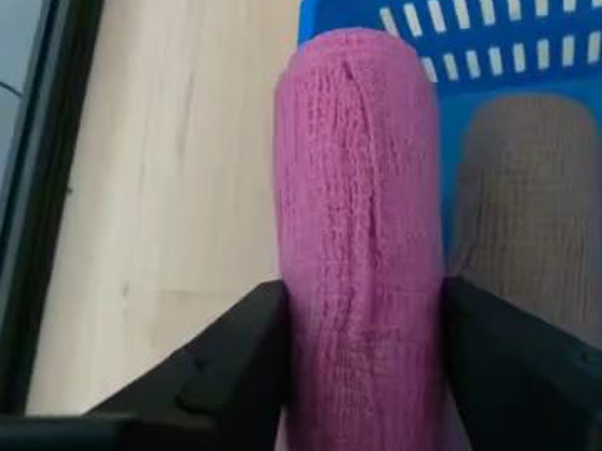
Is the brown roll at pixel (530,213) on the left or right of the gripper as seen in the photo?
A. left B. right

B

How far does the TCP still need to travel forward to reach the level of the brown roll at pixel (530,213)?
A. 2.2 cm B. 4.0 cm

A

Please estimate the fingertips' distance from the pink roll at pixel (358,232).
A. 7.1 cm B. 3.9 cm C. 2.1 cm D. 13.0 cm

C

